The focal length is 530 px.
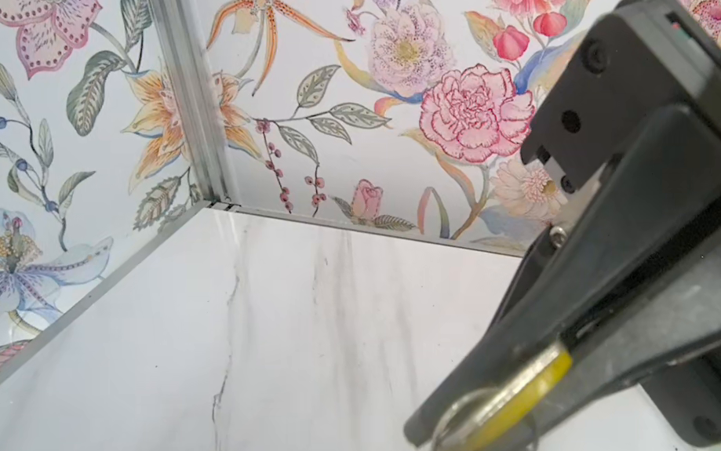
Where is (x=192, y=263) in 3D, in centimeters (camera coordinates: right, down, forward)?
(-20.7, 4.5, 75.4)

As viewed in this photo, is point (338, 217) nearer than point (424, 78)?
No

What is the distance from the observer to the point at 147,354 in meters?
0.628

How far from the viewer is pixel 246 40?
0.789 m

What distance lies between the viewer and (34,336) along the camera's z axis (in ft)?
2.315

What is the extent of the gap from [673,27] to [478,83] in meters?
0.592

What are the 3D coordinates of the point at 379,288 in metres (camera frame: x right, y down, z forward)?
(0.028, 0.073, 0.673)

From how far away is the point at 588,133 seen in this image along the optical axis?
0.130m

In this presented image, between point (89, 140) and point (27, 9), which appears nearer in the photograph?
point (27, 9)

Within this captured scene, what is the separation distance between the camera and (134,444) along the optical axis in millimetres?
538

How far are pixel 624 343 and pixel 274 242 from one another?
70.8cm

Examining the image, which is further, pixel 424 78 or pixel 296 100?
pixel 296 100

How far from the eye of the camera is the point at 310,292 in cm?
68.0

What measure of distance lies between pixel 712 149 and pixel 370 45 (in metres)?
0.658

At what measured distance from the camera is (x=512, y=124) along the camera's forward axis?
686 millimetres

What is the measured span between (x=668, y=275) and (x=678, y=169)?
2.1cm

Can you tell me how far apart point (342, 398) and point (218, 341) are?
6.54 inches

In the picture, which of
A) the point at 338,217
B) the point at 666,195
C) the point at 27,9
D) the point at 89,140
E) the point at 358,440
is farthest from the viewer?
the point at 338,217

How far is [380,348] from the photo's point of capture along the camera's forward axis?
59.1cm

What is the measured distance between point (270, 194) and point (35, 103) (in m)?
0.326

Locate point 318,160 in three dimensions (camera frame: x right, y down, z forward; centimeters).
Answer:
(-5.7, -9.4, 84.5)

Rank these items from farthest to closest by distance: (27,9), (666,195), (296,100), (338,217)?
1. (338,217)
2. (296,100)
3. (27,9)
4. (666,195)

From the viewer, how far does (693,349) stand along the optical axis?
0.085 meters
